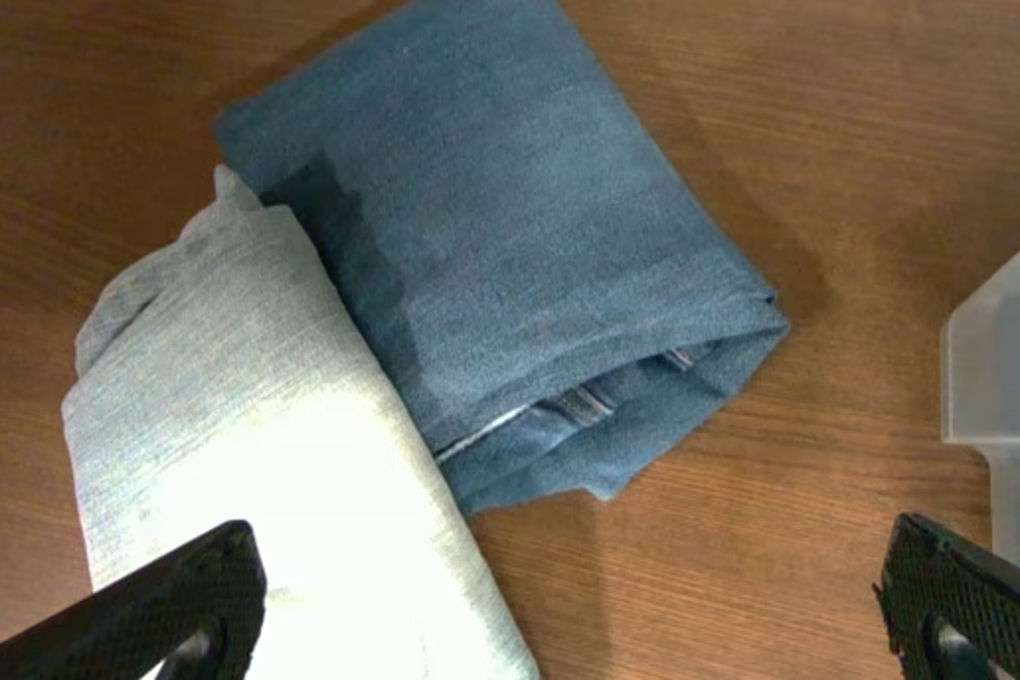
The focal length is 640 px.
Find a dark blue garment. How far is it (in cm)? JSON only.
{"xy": [570, 321], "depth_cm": 25.9}
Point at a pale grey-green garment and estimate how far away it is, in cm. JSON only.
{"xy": [236, 422], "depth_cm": 24.9}
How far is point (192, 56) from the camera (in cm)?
38.8
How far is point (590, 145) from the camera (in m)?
0.289
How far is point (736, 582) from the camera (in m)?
0.283
